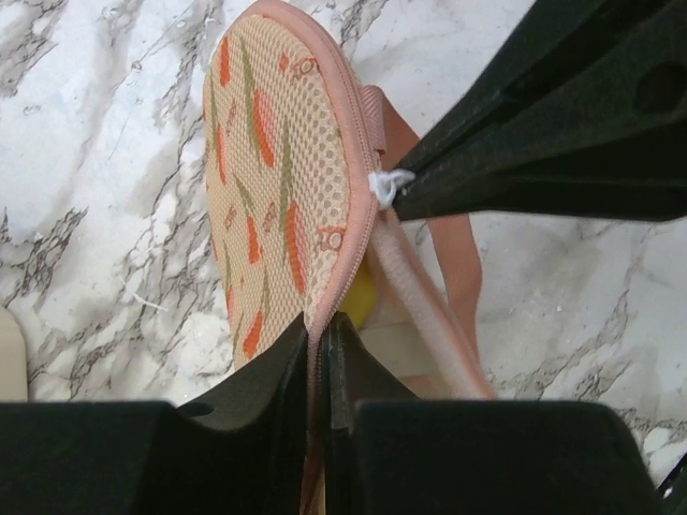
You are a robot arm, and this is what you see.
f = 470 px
Query: How much farther than pixel x=589, y=83 is pixel x=130, y=369 from the camera, in inches? Number only.
Result: 8.2
Query: Is pixel x=459, y=209 nearer the camera than pixel x=560, y=117 is? (yes/no)
Result: no
Query: distance from camera to pixel x=214, y=409, in inches? Number only.
Result: 2.8
Query: Tell me the distance between the camera and pixel x=341, y=377. [inches] Number only.
Result: 3.5
Query: How far off is pixel x=130, y=369 from pixel x=589, y=83, in inches? Number only.
Result: 11.6
Query: So is pixel x=257, y=122 further from the camera than 4 inches, would you say? (yes/no)
Result: yes
Query: How far is pixel x=214, y=409 located from pixel x=459, y=209, in inches? Number only.
Result: 3.6
Query: Say how far pixel x=341, y=377 is from pixel x=560, y=117. [inches] Number only.
Result: 2.6
